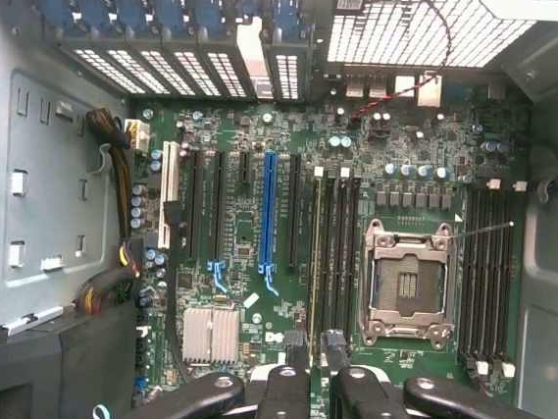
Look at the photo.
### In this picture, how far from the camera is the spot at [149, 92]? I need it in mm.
313

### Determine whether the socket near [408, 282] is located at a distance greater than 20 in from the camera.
No.

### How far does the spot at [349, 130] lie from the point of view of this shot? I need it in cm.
31.6

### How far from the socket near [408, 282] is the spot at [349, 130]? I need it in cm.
13.2

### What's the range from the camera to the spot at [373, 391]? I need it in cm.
9.6

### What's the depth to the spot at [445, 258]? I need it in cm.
30.4

